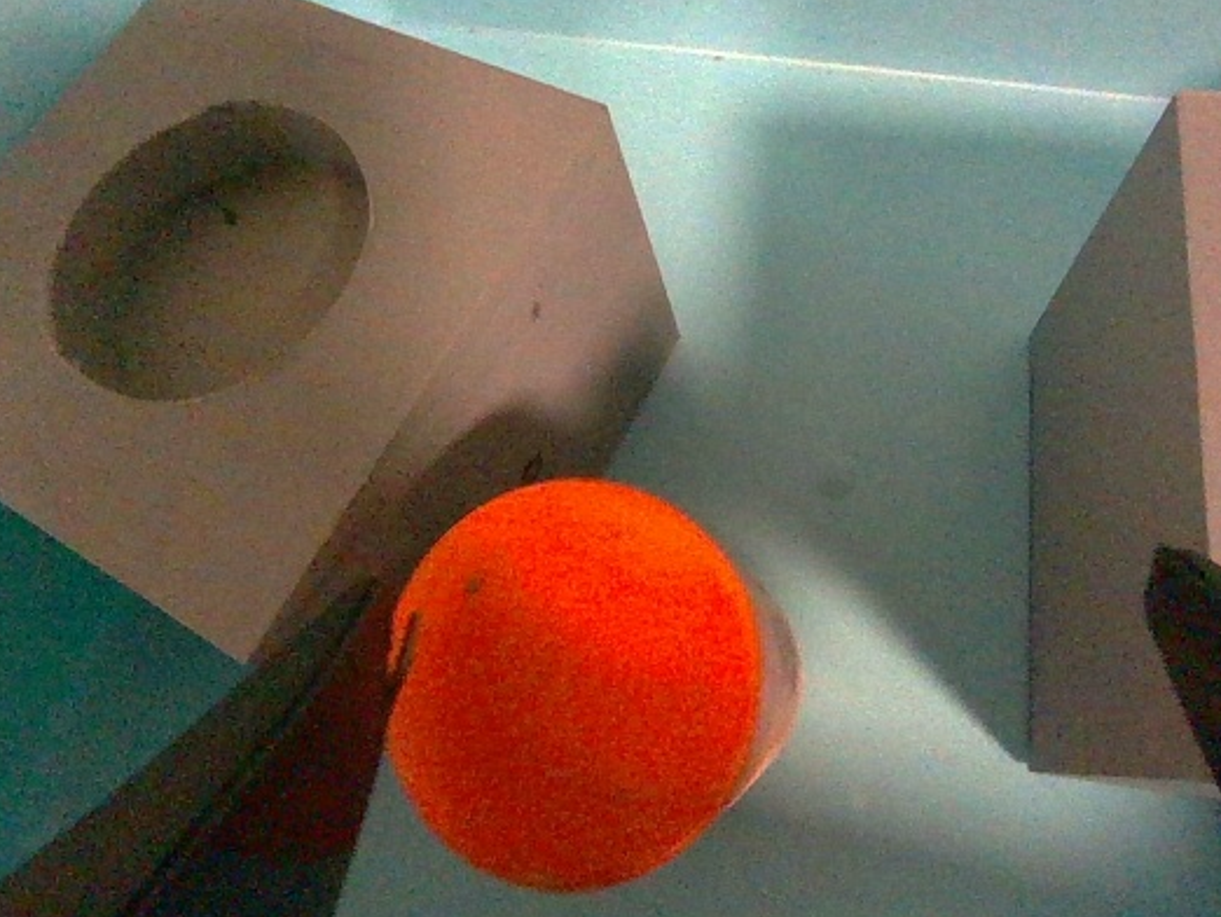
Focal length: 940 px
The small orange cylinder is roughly 0.047 m across.
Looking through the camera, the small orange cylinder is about 0.111 m away.
